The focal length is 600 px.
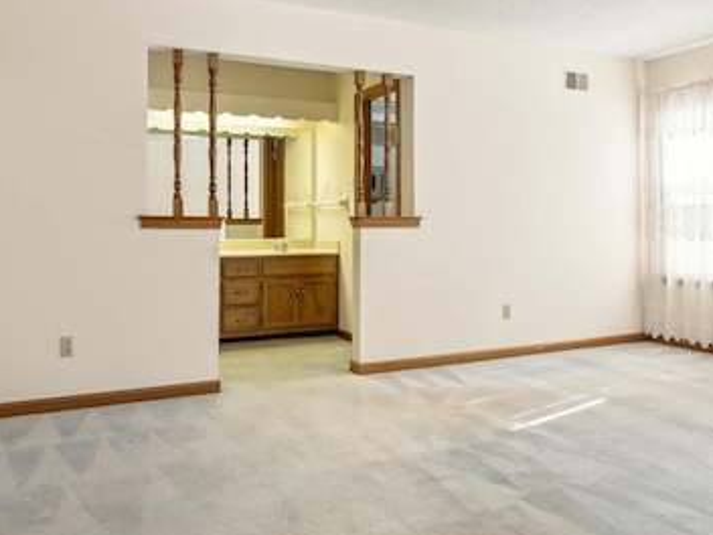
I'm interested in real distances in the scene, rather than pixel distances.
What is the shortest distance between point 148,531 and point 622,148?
4.96 meters

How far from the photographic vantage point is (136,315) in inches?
144

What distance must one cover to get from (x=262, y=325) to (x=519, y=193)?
2544mm

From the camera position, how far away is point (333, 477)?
2.61m

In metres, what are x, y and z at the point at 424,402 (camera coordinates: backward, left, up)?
(-3.70, -0.40, -0.79)

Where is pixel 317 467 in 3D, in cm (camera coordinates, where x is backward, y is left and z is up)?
(-271, 18, -87)

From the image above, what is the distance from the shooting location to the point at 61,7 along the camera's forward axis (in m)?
3.33

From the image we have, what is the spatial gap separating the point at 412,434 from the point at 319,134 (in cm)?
368

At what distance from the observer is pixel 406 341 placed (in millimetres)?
4519

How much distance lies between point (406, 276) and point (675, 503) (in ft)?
7.91

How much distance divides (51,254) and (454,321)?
287 cm

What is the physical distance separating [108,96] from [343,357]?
2.63m

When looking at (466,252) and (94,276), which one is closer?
(94,276)

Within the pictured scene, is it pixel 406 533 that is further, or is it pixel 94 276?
pixel 94 276

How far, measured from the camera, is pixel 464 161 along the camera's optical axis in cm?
469

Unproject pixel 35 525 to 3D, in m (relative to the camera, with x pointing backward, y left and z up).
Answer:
(-2.16, 1.13, -0.90)

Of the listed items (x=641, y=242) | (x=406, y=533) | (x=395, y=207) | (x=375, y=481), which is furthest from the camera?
(x=641, y=242)

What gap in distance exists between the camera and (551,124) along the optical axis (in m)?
5.06

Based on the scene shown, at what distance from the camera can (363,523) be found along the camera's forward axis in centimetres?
221

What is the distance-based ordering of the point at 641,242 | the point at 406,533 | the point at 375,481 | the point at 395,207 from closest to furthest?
the point at 406,533 → the point at 375,481 → the point at 395,207 → the point at 641,242

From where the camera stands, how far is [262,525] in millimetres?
2181

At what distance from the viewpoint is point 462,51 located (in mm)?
4623

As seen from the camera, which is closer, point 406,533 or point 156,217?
point 406,533
